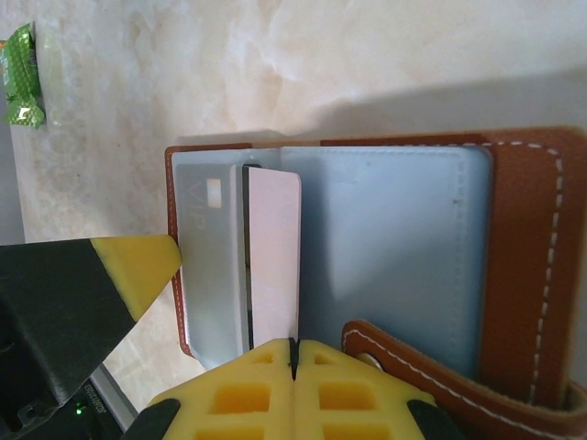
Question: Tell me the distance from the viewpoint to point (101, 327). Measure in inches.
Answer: About 5.1 in.

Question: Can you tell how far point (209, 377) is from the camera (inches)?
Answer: About 2.8 in.

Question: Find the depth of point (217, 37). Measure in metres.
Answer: About 0.138 m.

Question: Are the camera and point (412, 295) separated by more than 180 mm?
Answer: No.

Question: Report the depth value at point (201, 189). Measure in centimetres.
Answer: About 14.6 cm.

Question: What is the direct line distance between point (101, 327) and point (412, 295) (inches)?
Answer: About 4.3 in.

